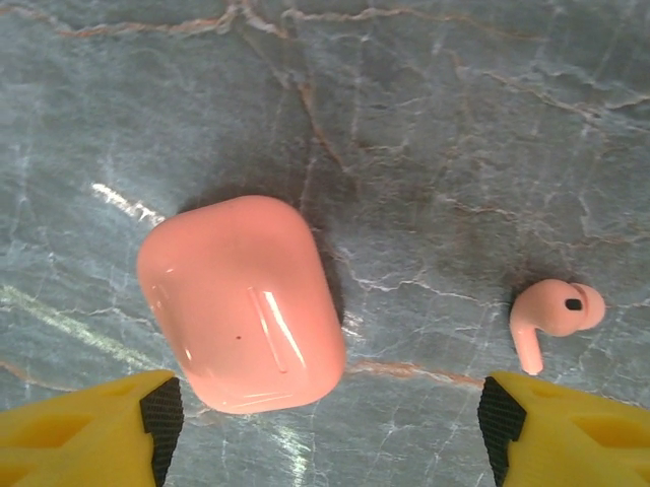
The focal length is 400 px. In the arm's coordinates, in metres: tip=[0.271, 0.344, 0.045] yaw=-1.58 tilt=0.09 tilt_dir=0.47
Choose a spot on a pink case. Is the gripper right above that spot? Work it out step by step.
Pink case: pixel (241, 304)
Going straight down, the gripper lands at: (331, 365)
Offset right in the picture ≈ -0.021 m
Offset up in the picture ≈ 0.019 m
Picture right, in the arm's axes = (cos(yaw), sin(yaw)) = (cos(-1.58), sin(-1.58)) = (-0.009, -1.000)
Picture up, in the arm's axes = (-sin(yaw), cos(yaw)) = (1.000, -0.009)
Move = offset right * picture right + offset up * picture up = -0.021 * (-0.009, -1.000) + 0.019 * (1.000, -0.009) = (0.019, 0.021) m
Goal = tip + move = (0.271, 0.344) + (0.019, 0.021) = (0.290, 0.365) m
Length of the move = sqrt(0.019^2 + 0.021^2) = 0.028 m
Lined up (within 0.02 m)? 0.028 >= 0.02, so no
